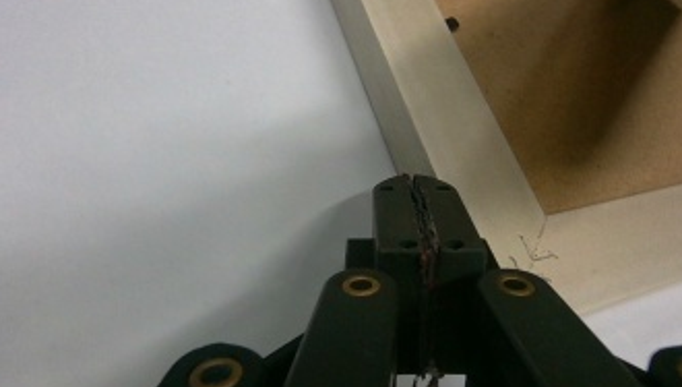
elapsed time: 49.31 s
(1) Taking 24 centimetres as the threshold, is pixel (156, 367) beyond it from the camera? True or false?
Solution: false
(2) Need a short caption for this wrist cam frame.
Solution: Gripper near the corner of a wooden frame
(3) The point located at (530, 253) and pixel (418, 317): which of them is farther from the lens?
Solution: the point located at (530, 253)
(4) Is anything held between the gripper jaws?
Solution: No, the jaws look closed and empty
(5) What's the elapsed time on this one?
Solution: 49.31 s
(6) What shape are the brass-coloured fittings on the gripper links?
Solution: Round, ring-shaped
